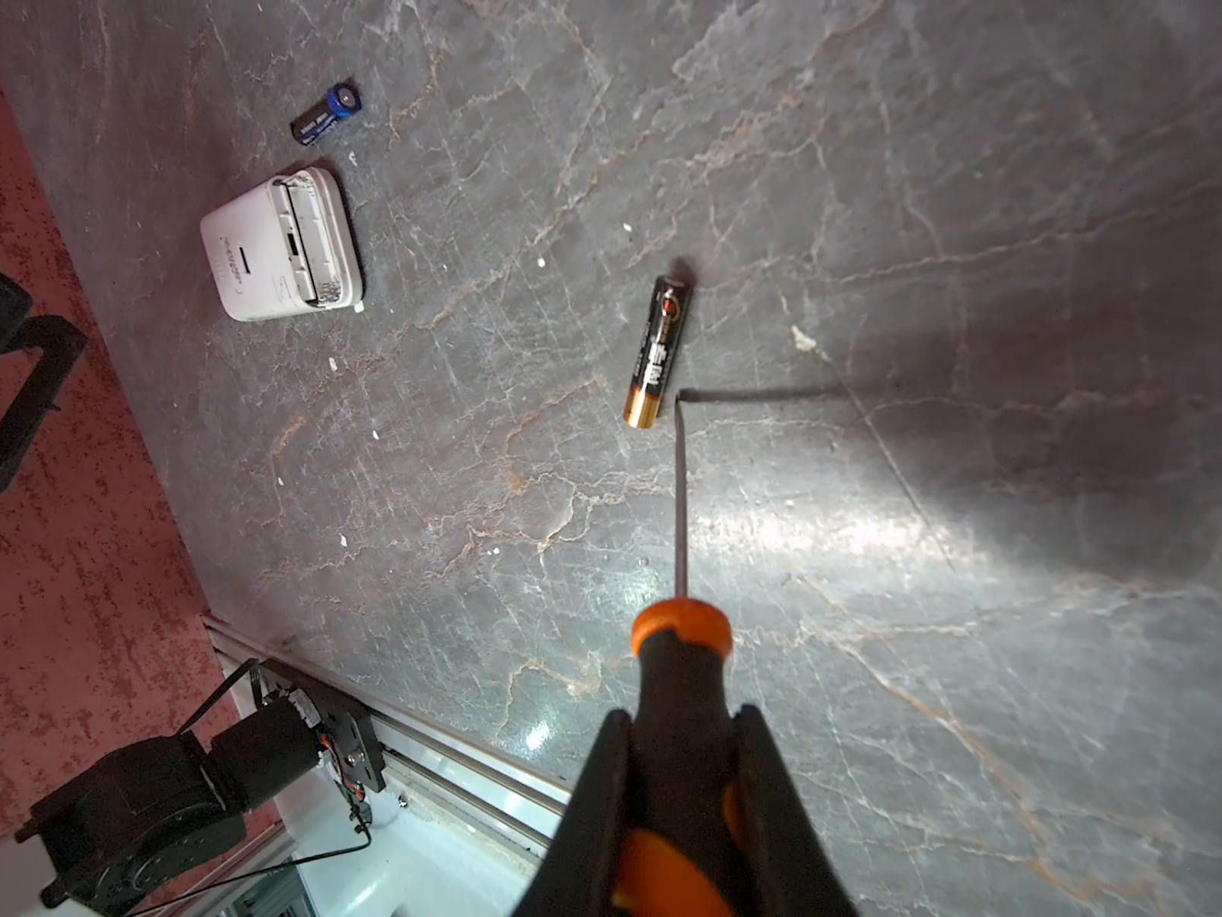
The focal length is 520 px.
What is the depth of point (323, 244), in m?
0.229
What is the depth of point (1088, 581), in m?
0.114
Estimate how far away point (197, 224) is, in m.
0.322
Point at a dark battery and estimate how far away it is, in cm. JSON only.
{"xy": [670, 291], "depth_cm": 14.4}
